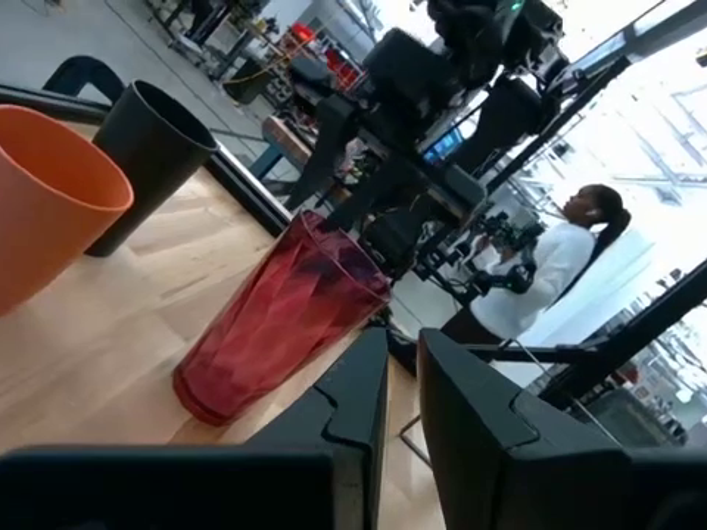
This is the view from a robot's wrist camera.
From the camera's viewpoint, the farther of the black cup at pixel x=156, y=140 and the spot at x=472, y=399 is the black cup at pixel x=156, y=140.
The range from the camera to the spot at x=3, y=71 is 231 centimeters.
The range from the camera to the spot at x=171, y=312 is 41 centimeters.
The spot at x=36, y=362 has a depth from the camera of 28 centimeters.
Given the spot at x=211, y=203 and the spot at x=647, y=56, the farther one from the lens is the spot at x=647, y=56.
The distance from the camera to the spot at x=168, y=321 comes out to 40 centimeters.
